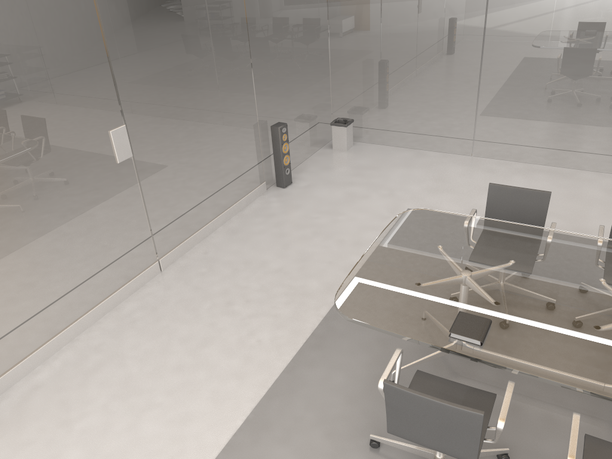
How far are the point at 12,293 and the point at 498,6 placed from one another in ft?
16.9

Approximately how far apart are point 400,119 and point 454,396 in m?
4.51

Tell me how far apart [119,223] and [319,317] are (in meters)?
1.69

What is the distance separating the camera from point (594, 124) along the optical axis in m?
5.54

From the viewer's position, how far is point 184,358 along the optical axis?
362 centimetres

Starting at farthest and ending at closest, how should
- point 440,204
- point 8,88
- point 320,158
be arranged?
point 320,158
point 440,204
point 8,88

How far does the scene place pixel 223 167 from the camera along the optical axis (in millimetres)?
5092

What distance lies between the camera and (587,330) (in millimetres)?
2573

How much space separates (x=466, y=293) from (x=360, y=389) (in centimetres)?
92

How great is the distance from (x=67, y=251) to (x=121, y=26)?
1.62 m

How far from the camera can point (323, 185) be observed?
5.89 m

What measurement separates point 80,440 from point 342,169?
4100mm

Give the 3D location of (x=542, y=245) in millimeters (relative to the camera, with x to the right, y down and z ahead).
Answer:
(1451, 97, 3246)

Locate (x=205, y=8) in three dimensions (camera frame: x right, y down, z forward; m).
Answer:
(-0.85, -1.86, 4.45)

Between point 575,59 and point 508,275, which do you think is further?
point 575,59

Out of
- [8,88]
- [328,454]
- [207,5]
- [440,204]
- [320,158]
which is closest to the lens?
[328,454]

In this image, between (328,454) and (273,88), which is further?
(273,88)

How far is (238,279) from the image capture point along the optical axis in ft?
14.5

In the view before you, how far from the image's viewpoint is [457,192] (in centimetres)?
555

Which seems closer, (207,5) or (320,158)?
(207,5)

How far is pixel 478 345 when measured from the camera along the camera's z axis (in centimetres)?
253

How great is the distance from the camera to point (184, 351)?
3688mm

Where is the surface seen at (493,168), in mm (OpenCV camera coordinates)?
(2130, -694, 6006)
